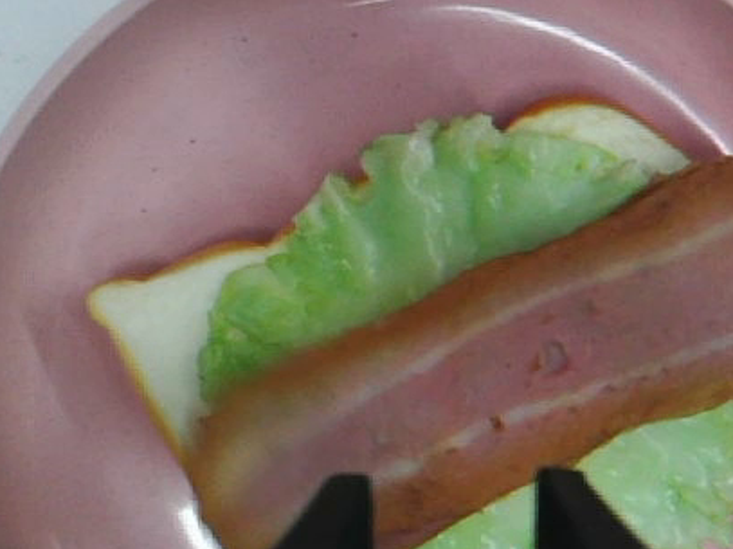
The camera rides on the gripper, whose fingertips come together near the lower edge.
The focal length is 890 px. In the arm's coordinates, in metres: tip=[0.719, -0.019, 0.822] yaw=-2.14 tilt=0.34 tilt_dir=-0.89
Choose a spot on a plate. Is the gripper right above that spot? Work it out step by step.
Plate: pixel (310, 36)
Where the gripper would land: (411, 451)
Gap right in the picture ≈ -0.022 m
Gap up in the picture ≈ 0.086 m
Picture right, in the arm's axes = (cos(yaw), sin(yaw)) = (cos(-2.14), sin(-2.14)) = (-0.539, -0.842)
Picture up, in the arm's axes = (-sin(yaw), cos(yaw)) = (0.842, -0.539)
Move = gap right · picture right + gap up · picture up = -0.022 · (-0.539, -0.842) + 0.086 · (0.842, -0.539) = (0.084, -0.028) m
Target = tip + move = (0.719, -0.019) + (0.084, -0.028) = (0.803, -0.047) m
Distance to move = √(0.084² + (-0.028)²) = 0.089 m
Lined up (within 0.02 m)? 0.089 ≥ 0.02, so no
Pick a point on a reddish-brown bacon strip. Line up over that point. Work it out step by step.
Reddish-brown bacon strip: pixel (690, 301)
Where the gripper would land: (411, 451)
Gap right in the picture ≈ 0.057 m
Gap up in the picture ≈ 0.030 m
Picture right, in the arm's axes = (cos(yaw), sin(yaw)) = (cos(-2.14), sin(-2.14)) = (-0.539, -0.842)
Picture up, in the arm's axes = (-sin(yaw), cos(yaw)) = (0.842, -0.539)
Move = gap right · picture right + gap up · picture up = 0.057 · (-0.539, -0.842) + 0.030 · (0.842, -0.539) = (-0.005, -0.064) m
Target = tip + move = (0.719, -0.019) + (-0.005, -0.064) = (0.714, -0.083) m
Distance to move = √((-0.005)² + (-0.064)²) = 0.064 m
Lined up already (within 0.02 m)? 0.064 ≥ 0.02, so no
